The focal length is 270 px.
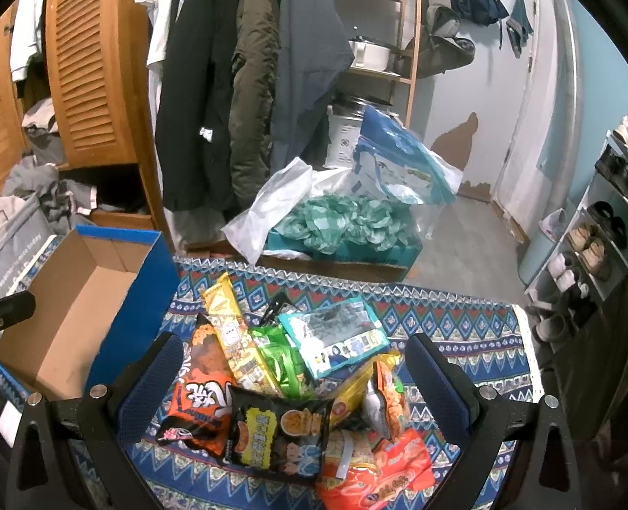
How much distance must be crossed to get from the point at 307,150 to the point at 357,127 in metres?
0.162

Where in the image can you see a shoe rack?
(603, 223)

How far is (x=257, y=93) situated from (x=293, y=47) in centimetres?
12.5

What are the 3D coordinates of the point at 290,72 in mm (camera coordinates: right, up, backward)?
(-40, 369, -444)

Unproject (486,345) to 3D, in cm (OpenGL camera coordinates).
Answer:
(30.2, -15.2, -36.9)

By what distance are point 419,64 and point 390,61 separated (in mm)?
94

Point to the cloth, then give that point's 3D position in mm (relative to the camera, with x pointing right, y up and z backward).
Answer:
(456, 326), at (249, -122, -401)

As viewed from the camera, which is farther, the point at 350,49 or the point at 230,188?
the point at 230,188

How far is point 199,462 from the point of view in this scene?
21.8cm

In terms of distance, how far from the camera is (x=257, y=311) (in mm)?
395

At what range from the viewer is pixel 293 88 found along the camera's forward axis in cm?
45.8

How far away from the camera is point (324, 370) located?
0.297m

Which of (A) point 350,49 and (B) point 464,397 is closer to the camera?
(B) point 464,397

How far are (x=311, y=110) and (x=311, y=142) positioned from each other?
0.493 feet

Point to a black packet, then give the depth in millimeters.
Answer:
[278, 434], 200 millimeters

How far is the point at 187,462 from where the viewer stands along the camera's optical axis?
212mm

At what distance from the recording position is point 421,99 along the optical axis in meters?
0.896

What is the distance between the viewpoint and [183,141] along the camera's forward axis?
0.532 metres

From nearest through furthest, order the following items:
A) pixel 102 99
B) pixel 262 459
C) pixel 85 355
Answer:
pixel 262 459
pixel 85 355
pixel 102 99

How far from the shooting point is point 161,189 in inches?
26.83
